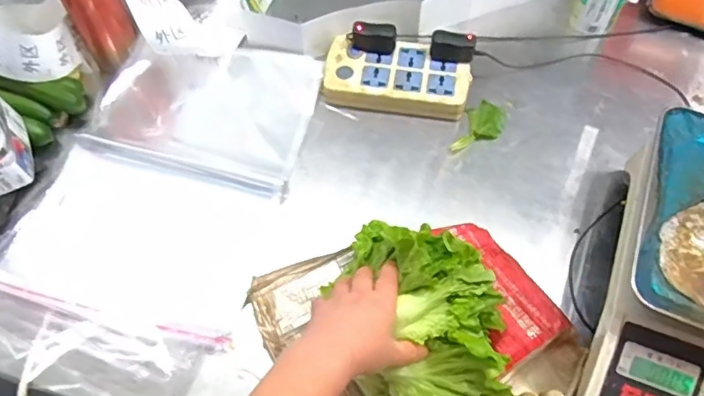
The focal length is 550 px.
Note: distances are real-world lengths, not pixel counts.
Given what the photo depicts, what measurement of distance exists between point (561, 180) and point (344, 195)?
0.254 meters

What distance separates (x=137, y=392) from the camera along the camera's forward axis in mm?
515

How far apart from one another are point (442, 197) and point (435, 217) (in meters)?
0.030

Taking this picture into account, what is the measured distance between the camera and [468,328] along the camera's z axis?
1.557ft

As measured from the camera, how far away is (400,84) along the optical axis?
689 millimetres

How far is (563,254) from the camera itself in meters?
0.594

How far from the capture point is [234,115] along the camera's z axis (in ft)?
2.311

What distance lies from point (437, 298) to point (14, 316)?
1.354 feet

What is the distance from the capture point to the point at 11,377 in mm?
519

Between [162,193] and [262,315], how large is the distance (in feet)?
0.656

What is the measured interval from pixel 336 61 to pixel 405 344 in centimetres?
39.3

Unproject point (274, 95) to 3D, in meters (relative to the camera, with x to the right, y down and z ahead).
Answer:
(-0.099, -0.131, 0.713)

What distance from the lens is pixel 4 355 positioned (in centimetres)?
53.0

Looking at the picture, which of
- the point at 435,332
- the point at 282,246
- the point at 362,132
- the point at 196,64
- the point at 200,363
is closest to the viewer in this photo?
the point at 435,332

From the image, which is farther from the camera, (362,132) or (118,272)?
(362,132)

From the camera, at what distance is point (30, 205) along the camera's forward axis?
2.070 ft

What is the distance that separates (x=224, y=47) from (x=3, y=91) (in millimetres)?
260

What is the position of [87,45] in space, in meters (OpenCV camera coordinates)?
(-0.331, -0.189, 0.711)

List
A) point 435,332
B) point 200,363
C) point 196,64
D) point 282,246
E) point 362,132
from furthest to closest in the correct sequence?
point 196,64
point 362,132
point 282,246
point 200,363
point 435,332

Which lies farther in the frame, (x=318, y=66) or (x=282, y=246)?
(x=318, y=66)

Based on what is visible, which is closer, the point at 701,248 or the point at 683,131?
the point at 701,248

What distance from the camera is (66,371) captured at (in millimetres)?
517

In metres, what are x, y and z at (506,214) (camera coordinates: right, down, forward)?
(0.177, 0.020, 0.620)
